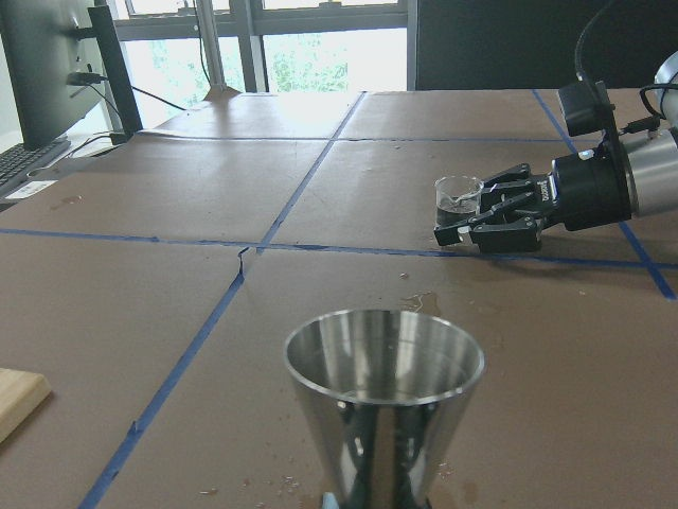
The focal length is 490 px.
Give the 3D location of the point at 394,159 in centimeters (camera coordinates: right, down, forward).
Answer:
(8.8, -15.6, 78.5)

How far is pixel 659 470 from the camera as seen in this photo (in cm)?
29.1

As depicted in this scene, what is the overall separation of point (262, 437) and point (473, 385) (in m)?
0.176

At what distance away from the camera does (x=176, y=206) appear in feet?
2.192

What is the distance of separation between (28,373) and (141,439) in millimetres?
111

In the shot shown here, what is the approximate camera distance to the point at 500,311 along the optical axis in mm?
431

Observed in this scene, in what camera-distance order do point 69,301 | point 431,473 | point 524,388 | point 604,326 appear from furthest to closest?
point 69,301, point 604,326, point 524,388, point 431,473

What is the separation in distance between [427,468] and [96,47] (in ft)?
3.657

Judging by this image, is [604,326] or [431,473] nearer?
[431,473]

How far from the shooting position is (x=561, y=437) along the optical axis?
0.315m

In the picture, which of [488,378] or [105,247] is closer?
[488,378]

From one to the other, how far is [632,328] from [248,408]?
31.3 centimetres

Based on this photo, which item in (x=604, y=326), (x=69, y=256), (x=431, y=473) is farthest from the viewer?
(x=69, y=256)

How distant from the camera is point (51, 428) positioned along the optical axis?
1.125ft

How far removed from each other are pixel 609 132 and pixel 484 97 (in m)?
0.739

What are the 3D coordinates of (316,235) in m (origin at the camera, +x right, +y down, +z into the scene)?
(-0.027, -0.025, 0.573)

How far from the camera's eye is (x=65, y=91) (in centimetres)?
91.4

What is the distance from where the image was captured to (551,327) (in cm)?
40.9

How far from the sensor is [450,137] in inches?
34.19

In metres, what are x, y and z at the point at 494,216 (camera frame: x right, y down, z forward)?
(0.152, -0.040, 0.484)

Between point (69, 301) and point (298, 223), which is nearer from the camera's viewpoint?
point (69, 301)

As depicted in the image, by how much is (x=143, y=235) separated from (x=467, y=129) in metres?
0.597

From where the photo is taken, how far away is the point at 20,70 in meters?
0.759
